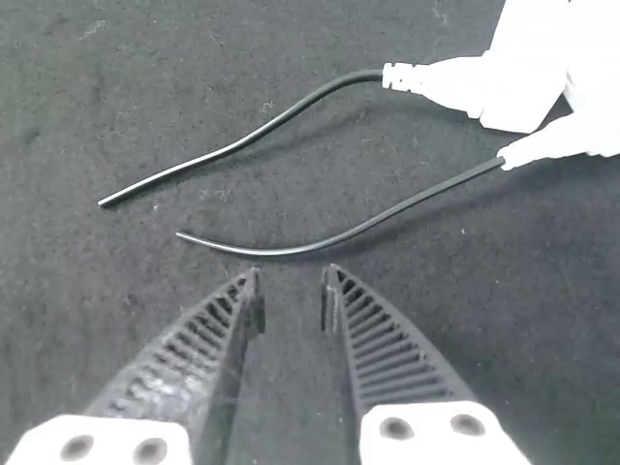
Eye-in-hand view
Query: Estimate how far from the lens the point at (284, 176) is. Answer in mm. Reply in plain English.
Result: It's 179 mm away.
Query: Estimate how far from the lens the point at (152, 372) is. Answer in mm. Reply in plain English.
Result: It's 90 mm away.
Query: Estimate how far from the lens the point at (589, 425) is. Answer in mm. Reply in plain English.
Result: It's 138 mm away.
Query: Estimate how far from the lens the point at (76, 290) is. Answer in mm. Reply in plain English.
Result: It's 181 mm away.
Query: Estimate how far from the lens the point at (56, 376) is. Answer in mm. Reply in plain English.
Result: It's 173 mm away.
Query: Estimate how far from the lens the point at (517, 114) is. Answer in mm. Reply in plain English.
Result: It's 159 mm away.
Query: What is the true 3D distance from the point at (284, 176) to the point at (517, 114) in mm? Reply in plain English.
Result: Around 90 mm.
